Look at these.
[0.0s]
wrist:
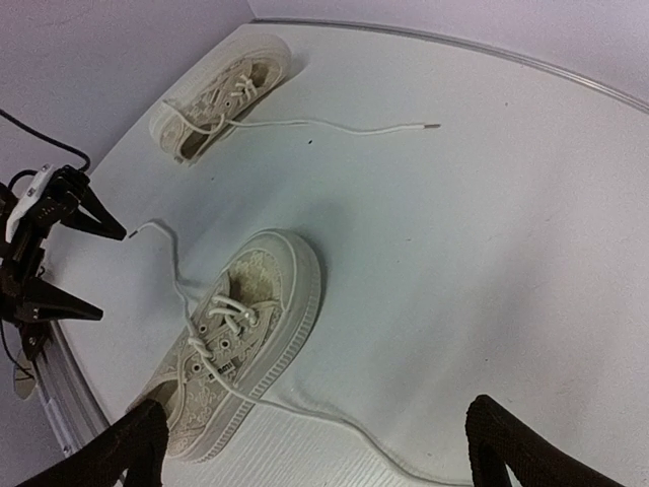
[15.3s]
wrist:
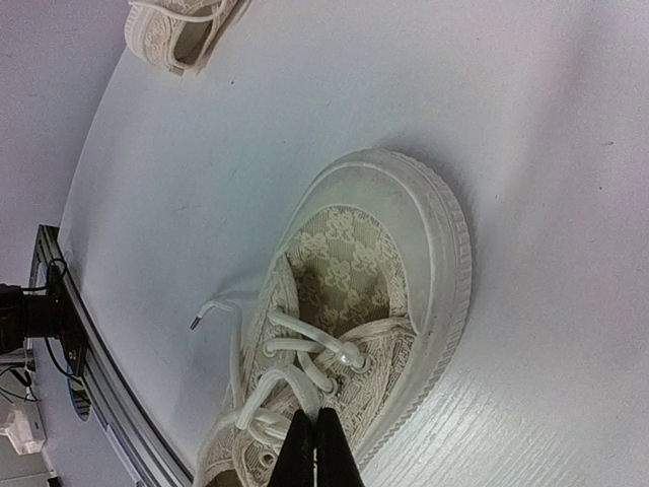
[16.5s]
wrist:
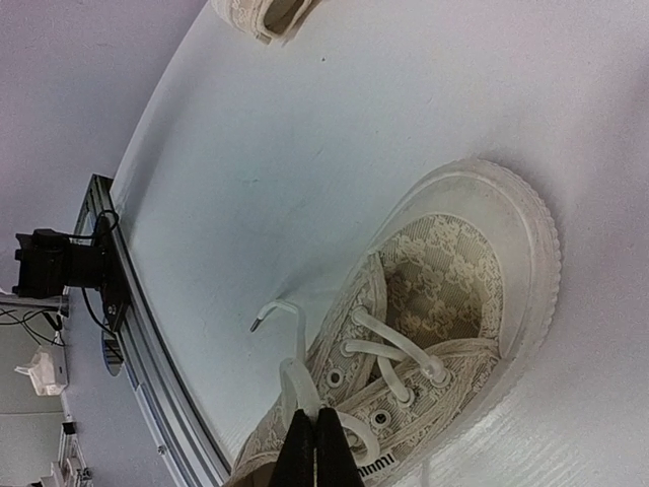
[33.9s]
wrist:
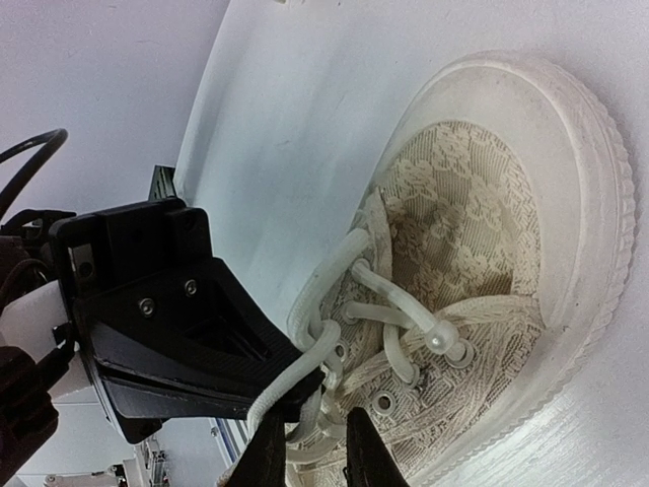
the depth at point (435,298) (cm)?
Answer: The camera is 11.7cm from point (435,298).
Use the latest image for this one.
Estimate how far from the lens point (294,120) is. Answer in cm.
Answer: Approximately 26.2cm.
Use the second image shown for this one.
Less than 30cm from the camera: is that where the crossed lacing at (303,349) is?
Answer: yes
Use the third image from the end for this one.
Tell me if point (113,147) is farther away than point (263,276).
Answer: yes
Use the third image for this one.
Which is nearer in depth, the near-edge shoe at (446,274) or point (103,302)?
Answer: Should be the near-edge shoe at (446,274).
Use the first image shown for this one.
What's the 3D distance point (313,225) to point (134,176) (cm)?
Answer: Approximately 36.7cm.
